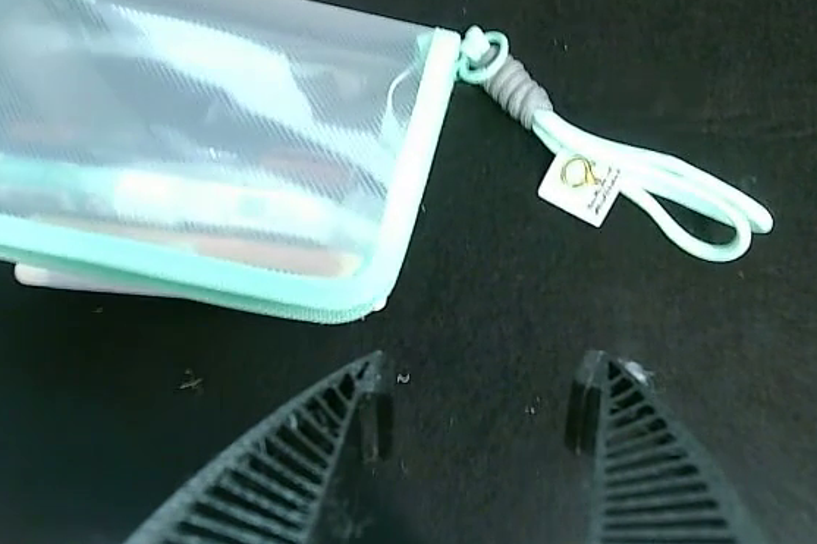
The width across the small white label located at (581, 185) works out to 2.8 cm.
